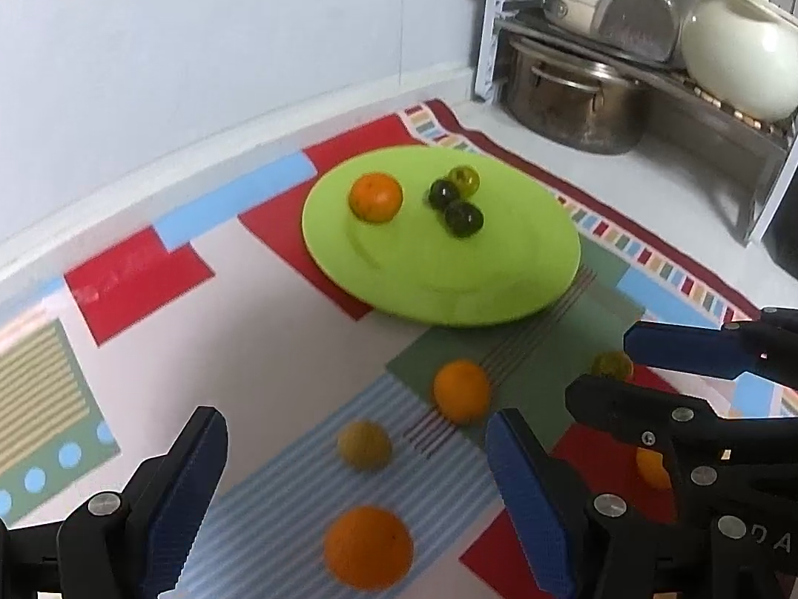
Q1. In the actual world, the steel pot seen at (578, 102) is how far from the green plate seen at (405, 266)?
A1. Taking depth into account, the steel pot seen at (578, 102) and the green plate seen at (405, 266) are 30.8cm apart.

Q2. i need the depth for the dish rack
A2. Along the camera's viewing axis, the dish rack is 46.2cm out.

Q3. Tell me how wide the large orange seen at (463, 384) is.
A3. Edge to edge, the large orange seen at (463, 384) spans 3.3cm.

